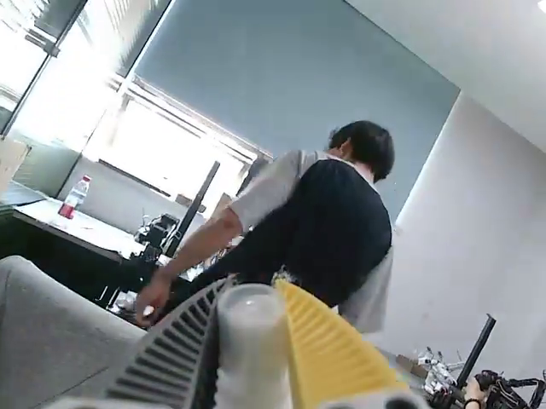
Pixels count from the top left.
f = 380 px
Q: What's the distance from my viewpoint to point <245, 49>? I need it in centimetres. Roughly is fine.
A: 244
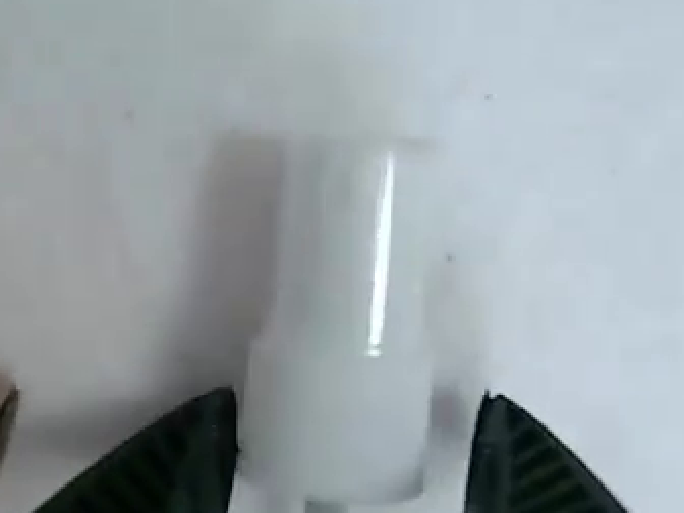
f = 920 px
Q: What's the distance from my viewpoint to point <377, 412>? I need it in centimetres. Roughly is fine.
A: 13
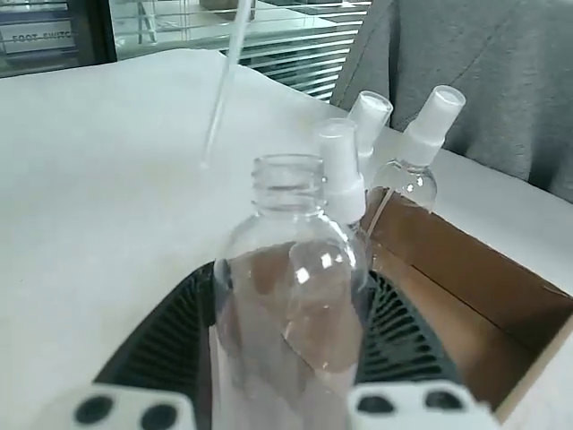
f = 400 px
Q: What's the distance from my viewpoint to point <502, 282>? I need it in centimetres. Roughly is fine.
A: 27
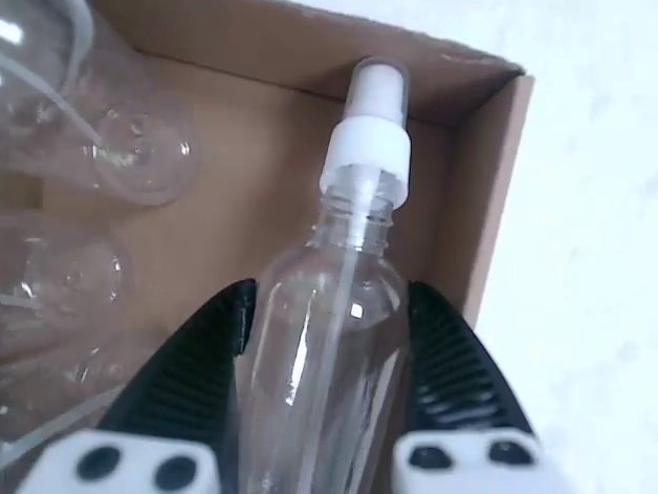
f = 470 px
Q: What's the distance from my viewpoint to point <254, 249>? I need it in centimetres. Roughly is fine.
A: 18
